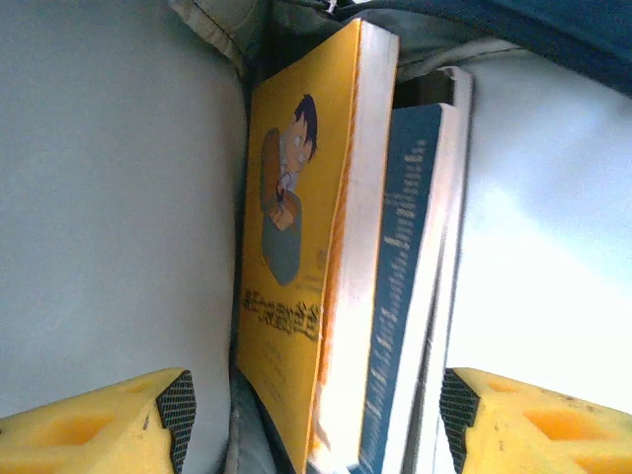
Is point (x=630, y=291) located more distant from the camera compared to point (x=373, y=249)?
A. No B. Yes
A.

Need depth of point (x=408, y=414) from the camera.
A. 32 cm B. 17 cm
B.

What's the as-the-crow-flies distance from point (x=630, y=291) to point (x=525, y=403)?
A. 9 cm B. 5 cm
A.

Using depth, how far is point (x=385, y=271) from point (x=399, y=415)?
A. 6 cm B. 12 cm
A.

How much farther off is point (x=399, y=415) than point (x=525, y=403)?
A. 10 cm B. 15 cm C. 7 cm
A.

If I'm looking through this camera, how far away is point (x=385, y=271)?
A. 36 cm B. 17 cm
B.

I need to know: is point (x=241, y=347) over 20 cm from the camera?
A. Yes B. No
A.

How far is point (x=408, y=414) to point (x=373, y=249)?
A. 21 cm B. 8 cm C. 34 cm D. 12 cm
B.

